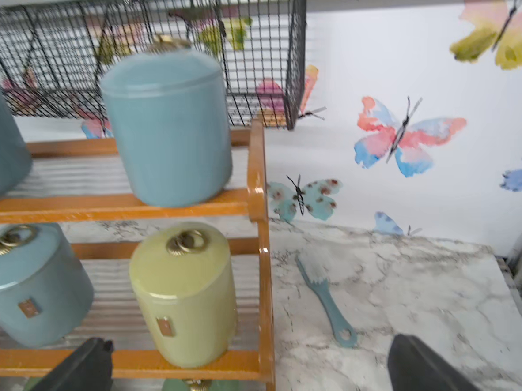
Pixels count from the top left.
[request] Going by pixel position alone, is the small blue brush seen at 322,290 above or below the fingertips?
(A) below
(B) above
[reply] (B) above
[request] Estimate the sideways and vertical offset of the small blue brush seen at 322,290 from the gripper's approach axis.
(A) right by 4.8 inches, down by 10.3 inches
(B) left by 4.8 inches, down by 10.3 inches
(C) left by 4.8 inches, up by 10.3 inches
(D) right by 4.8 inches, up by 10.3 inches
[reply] (A) right by 4.8 inches, down by 10.3 inches
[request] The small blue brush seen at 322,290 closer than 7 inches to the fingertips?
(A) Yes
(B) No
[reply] (B) No
